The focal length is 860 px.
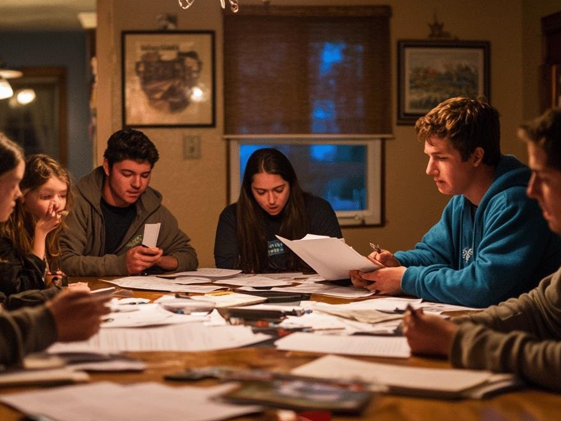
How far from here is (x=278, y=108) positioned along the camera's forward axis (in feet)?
17.1

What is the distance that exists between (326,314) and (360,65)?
3.35m

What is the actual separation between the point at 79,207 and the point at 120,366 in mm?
2122

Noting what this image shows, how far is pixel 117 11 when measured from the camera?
4985 mm

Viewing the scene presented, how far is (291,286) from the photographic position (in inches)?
111

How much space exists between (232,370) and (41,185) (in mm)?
1632

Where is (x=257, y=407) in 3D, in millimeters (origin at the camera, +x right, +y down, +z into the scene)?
(-33, 280, 1215)

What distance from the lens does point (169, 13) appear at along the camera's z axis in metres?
5.02

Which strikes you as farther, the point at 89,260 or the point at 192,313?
the point at 89,260

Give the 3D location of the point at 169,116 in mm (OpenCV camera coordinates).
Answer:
(-656, -552, 5041)

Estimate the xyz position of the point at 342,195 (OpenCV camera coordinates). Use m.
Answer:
(0.38, -0.09, 5.33)

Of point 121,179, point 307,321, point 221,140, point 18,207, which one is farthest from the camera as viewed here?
point 221,140

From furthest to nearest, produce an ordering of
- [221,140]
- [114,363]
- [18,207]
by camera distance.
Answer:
[221,140] → [18,207] → [114,363]

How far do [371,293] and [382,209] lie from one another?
2.68 m

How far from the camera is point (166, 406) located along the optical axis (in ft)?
3.98

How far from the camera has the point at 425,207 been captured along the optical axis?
17.6 feet

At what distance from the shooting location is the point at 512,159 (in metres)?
2.62

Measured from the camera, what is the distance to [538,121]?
1.59m

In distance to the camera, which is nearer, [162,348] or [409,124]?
[162,348]

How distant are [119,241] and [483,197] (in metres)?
1.68

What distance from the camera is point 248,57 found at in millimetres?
5179

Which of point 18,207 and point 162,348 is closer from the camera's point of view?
point 162,348

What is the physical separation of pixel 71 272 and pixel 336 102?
2.49 m
